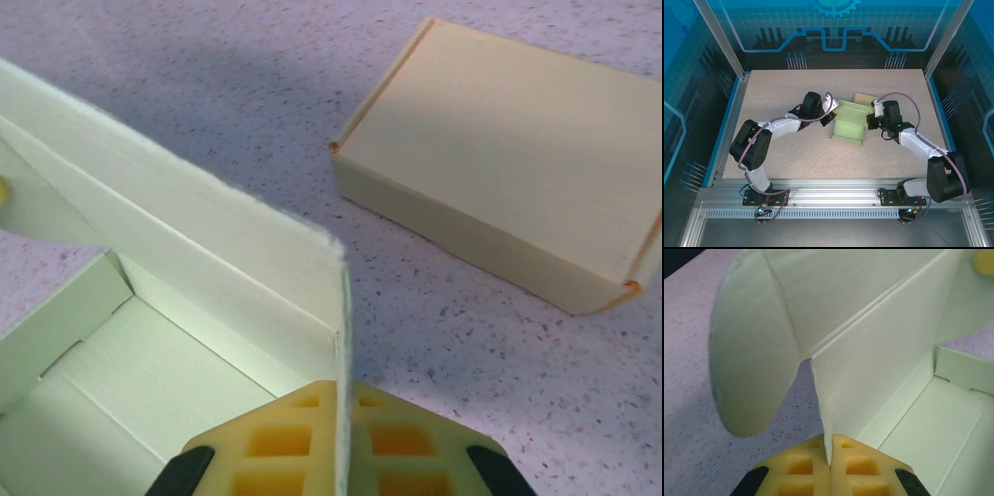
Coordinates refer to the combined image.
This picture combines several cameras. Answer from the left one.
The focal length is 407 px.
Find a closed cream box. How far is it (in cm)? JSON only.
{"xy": [498, 186], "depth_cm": 18.2}
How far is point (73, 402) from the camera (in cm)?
21.1
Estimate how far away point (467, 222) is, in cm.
18.4
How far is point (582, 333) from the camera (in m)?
0.189
